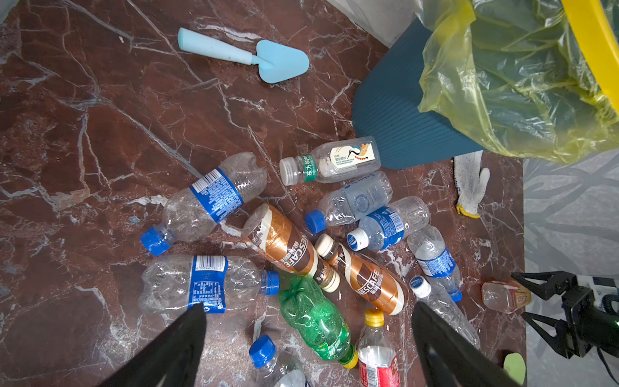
**A speaker who always confuses left and right asks for 'the left one' of the green bottle @ column 310, row 313 and the blue-capped bottle @ column 201, row 204 in this picture. Which do they actually want, the blue-capped bottle @ column 201, row 204 or the green bottle @ column 310, row 313? Return JSON.**
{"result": "the green bottle"}

**Is the green bottle @ column 310, row 313's pixel column index in the image lower than the blue-capped bottle @ column 201, row 204's? Return JSON.**
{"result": "no"}

**Using a depth slice that isolates whichever of the blue-capped bottle @ column 201, row 204 and the trowel is nearer, would the slice contain the trowel? Return JSON.**
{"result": "no"}

**Suppose you list the objects from nearest to farthest relative to the camera. Is the blue-capped bottle @ column 201, row 204 listed later than the trowel? Return JSON.**
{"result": "no"}

